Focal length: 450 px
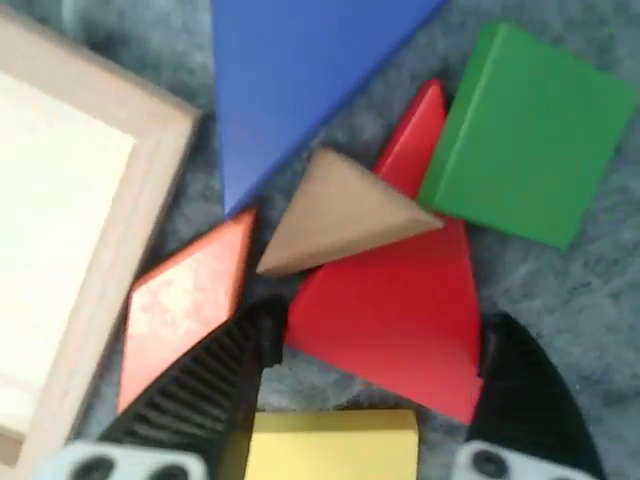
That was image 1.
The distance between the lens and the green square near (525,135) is 3.4 inches.
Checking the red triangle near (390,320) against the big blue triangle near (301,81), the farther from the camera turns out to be the red triangle.
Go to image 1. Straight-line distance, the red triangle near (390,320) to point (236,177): 2.0 inches.
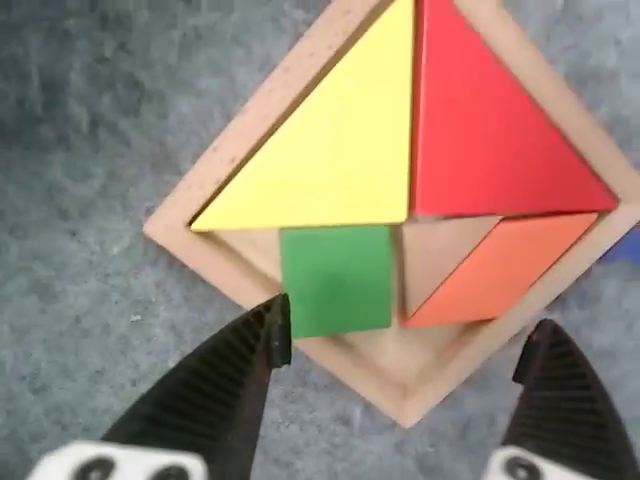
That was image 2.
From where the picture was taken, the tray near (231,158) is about 5.4 inches away.
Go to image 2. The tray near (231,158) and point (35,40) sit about 2.5 inches from each other.
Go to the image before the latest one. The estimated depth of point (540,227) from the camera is 3.7 inches.
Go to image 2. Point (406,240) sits 5.9 inches from the camera.
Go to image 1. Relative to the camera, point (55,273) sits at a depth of 4.4 inches.
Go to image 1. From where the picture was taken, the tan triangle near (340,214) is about 3.4 inches away.
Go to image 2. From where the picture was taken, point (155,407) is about 3.3 inches away.
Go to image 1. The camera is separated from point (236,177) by 3.7 inches.
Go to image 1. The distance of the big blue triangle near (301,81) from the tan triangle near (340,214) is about 1.0 inches.
